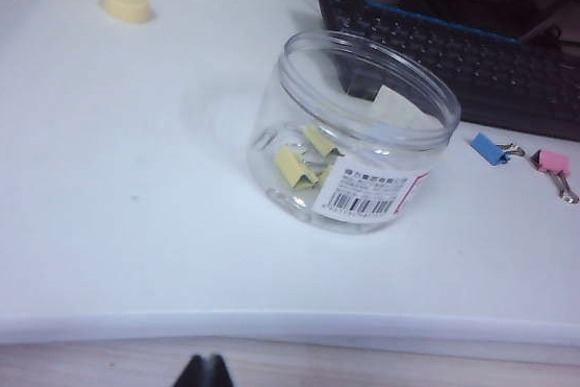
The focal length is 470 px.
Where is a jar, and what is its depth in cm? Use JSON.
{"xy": [356, 121], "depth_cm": 21.4}
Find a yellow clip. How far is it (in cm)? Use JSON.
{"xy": [299, 175], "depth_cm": 24.0}
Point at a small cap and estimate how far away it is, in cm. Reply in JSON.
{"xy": [127, 5], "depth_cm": 36.0}
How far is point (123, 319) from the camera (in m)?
0.182
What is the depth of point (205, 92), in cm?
31.8
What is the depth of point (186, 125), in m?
0.284
